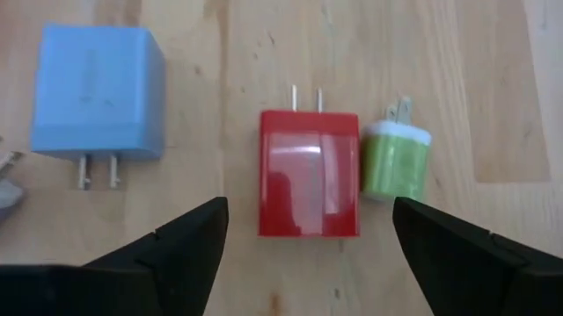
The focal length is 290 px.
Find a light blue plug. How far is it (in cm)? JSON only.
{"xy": [98, 91], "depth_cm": 11.5}
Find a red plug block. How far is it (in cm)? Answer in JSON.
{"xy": [308, 172], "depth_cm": 12.0}
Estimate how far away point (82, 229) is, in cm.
13.3
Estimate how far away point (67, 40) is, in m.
0.118
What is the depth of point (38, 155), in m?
0.136
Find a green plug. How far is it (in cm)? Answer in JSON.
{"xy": [395, 162], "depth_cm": 12.6}
